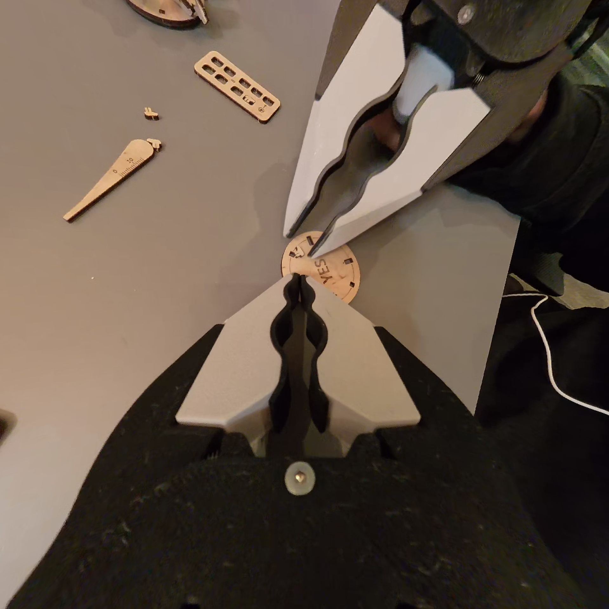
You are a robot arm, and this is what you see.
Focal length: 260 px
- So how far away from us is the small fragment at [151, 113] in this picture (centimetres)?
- 14.5 cm
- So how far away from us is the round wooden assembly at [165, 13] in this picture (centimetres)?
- 16.0 cm
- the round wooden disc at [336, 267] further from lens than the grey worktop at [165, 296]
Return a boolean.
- True
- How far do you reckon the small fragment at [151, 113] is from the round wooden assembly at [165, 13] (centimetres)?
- 7.5 cm
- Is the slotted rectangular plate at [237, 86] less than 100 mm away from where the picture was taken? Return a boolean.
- False
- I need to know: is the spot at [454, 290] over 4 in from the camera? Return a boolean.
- True
